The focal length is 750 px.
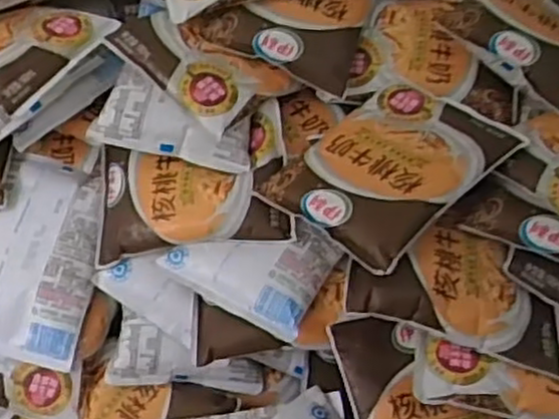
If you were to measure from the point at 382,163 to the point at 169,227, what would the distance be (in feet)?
0.435

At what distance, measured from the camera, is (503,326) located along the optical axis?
15.80 inches

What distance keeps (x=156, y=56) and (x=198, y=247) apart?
0.119 m

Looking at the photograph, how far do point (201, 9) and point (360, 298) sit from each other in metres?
0.204

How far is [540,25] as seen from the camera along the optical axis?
0.477 m

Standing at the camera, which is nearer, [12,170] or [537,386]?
[537,386]

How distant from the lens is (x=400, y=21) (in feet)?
1.649

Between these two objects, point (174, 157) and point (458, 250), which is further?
point (174, 157)

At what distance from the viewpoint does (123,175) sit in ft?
1.554

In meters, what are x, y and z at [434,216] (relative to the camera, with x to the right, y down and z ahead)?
(0.085, 0.004, 0.408)

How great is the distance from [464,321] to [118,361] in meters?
0.208

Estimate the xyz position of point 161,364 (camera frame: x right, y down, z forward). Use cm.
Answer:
(-7.3, 9.5, 46.1)

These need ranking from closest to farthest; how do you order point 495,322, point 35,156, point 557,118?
point 495,322 → point 557,118 → point 35,156

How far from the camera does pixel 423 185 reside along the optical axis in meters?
0.407

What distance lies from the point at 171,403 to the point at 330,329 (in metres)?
0.114

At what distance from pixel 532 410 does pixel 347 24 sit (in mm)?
258

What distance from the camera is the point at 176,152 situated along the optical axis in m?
0.459

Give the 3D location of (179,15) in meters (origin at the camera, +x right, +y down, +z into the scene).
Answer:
(-0.062, -0.120, 0.463)

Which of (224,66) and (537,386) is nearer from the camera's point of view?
(537,386)

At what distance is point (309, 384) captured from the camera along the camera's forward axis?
0.466 metres

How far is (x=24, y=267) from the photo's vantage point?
47.4 centimetres

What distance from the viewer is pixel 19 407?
1.535 ft

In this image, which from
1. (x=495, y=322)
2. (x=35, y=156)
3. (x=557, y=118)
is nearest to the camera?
(x=495, y=322)
